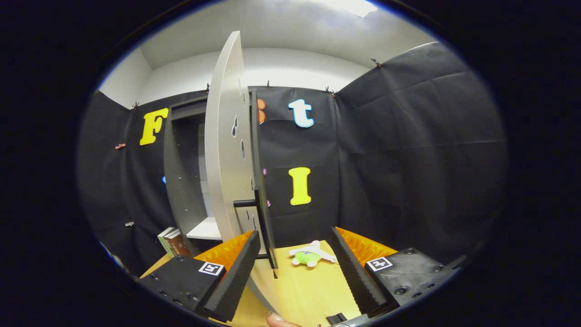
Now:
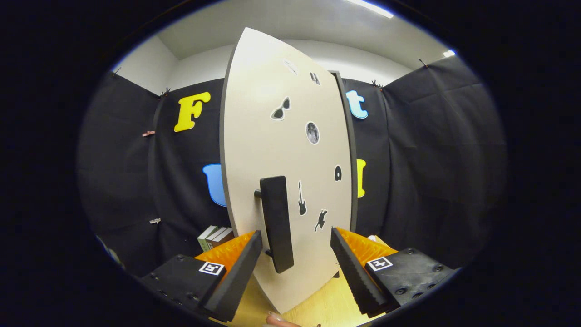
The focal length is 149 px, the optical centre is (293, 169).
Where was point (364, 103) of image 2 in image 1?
[312, 111]
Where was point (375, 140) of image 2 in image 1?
[321, 147]
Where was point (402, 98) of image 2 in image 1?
[352, 103]
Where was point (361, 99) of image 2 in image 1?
[308, 107]
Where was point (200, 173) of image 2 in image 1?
[161, 182]
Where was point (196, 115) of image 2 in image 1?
[156, 130]
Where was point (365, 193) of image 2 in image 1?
[311, 200]
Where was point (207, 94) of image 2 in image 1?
[166, 110]
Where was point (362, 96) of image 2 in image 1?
[310, 105]
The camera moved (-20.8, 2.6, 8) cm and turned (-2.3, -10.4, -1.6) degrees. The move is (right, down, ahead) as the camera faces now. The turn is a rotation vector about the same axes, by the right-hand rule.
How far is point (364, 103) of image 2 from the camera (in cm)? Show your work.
Match in image 1: (312, 111)
Lens distortion: too large to triangulate
Depth by eye ≈ 103.8 cm
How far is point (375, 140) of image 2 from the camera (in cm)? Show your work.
Match in image 1: (321, 147)
Lens distortion: too large to triangulate
Depth by eye ≈ 105.3 cm
